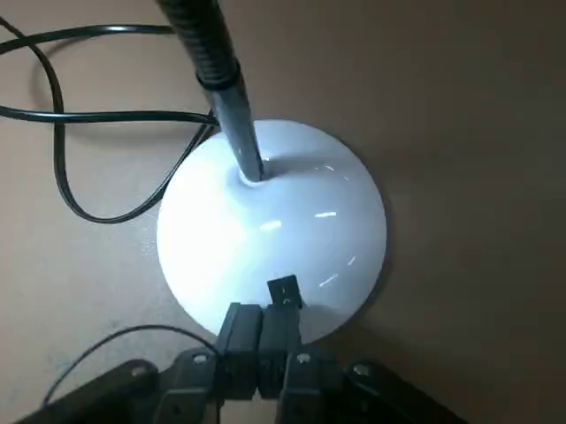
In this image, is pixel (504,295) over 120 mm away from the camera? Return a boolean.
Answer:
true
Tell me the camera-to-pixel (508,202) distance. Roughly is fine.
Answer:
about 214 mm
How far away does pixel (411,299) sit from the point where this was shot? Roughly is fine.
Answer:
about 209 mm
